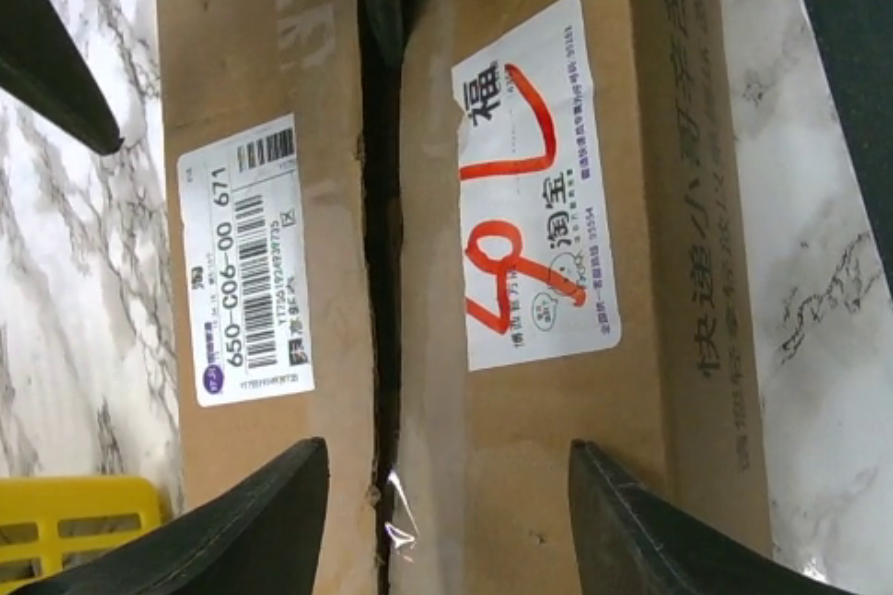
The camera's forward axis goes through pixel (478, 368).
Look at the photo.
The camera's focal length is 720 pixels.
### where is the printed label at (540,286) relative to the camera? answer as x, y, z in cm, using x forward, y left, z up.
[15.7, -1.3, 1.8]

